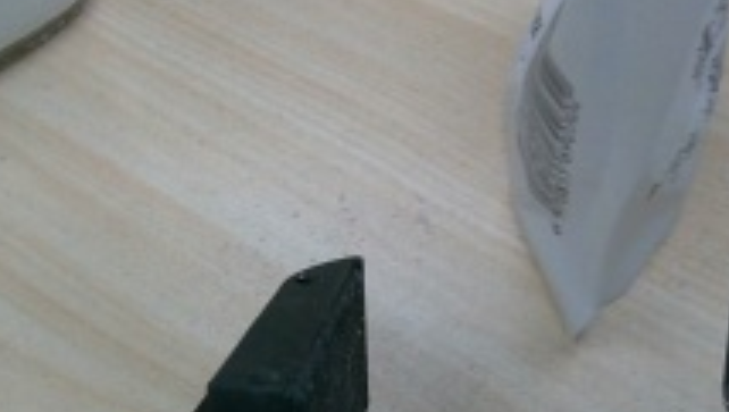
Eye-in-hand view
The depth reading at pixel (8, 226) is 5.9 inches.
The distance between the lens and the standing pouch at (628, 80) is 3.9 inches.
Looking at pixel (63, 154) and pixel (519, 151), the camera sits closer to pixel (519, 151).
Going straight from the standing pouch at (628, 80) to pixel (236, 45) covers 4.2 inches.
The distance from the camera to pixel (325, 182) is 6.0 inches.
